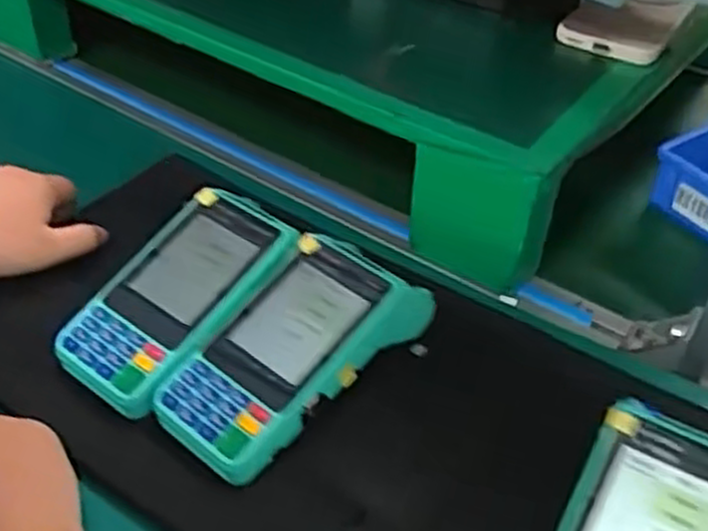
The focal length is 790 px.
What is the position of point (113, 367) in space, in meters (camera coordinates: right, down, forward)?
(-0.138, 0.058, 0.449)

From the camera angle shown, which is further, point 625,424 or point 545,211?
point 545,211

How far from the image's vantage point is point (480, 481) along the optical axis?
422mm

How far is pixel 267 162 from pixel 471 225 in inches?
7.88

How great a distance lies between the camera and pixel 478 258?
56.2 centimetres

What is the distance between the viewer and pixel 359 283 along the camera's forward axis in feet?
1.529

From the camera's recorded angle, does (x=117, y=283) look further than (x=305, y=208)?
No

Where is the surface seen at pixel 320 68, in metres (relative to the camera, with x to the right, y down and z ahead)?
(-0.024, -0.141, 0.572)

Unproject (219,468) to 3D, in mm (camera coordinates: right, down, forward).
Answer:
(-72, 109, 418)

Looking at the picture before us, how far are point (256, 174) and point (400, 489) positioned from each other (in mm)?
322

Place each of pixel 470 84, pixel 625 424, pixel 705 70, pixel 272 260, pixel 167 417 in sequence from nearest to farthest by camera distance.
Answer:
pixel 625 424 → pixel 167 417 → pixel 272 260 → pixel 470 84 → pixel 705 70

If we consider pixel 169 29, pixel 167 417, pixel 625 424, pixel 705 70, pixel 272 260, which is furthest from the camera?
pixel 705 70

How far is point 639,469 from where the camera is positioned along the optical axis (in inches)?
14.82

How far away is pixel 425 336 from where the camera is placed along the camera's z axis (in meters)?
0.515

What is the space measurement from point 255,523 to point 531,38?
468 mm

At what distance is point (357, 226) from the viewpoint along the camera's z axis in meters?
0.622

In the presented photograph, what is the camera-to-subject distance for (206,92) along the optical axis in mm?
764

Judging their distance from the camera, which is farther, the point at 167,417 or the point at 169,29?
the point at 169,29

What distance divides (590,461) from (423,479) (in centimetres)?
8.9

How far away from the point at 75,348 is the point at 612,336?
0.348m

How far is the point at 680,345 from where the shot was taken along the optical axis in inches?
19.47

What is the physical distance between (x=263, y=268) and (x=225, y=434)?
0.107 metres

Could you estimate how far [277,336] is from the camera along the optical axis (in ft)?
1.482
